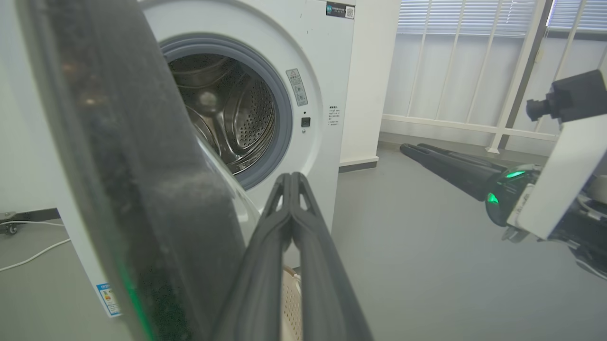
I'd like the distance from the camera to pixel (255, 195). Seen from the camera, pixel (255, 195) lies at a depth of 0.58 m.
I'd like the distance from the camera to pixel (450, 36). Seen from the camera, pixel (450, 36) lies at a depth of 1.61 m.
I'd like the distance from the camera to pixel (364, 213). Seen from the camera, pixel (364, 213) lies at a depth of 1.04 m.
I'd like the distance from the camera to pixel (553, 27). Seen from the camera, pixel (553, 27) lies at a depth of 1.39 m.
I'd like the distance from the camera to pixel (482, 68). Seen from the camera, pixel (482, 68) lies at a depth of 1.61 m.
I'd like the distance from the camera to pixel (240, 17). Seen from the camera, pixel (240, 17) lies at a depth of 0.42 m.
